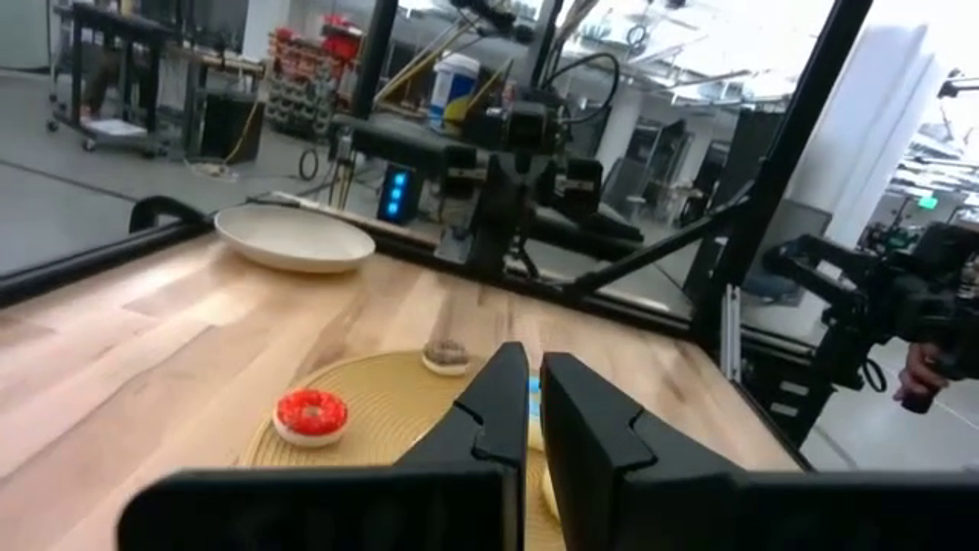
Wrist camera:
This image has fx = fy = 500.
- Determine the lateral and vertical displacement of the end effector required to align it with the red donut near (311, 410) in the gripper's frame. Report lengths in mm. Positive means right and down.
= [-135, 143]
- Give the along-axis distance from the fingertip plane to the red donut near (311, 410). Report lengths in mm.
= 189
